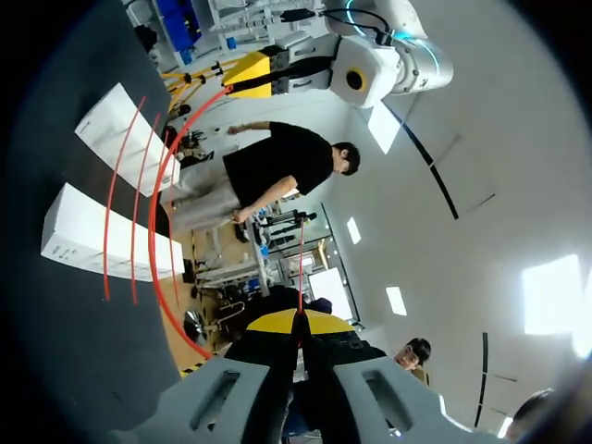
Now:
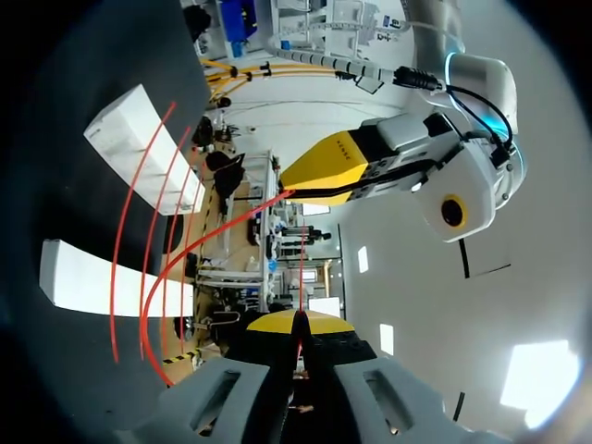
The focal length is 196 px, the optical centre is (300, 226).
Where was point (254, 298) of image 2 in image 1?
[257, 291]
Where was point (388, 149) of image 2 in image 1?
[282, 49]
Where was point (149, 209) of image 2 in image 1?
[132, 190]
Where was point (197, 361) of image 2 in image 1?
hidden
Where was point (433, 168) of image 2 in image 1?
[332, 62]
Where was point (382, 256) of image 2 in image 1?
[371, 222]
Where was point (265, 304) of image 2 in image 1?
[266, 288]
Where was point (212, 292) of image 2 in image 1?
[215, 294]
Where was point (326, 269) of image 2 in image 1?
[321, 250]
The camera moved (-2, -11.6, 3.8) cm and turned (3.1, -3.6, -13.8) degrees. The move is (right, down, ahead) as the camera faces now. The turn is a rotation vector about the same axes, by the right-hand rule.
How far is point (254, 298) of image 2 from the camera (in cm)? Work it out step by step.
Match in image 1: (257, 291)
Lens distortion: small
Corrected for the turn = (257, 291) rotated by (-3.1, 3.6, 13.8) degrees = (253, 291)
Shift in y = 291 - 298 = -7 px, too small to triangulate
Depth ~ 298.2 cm
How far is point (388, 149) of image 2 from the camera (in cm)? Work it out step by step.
Match in image 1: (282, 49)
Lens distortion: too large to triangulate
Depth ~ 9.9 cm
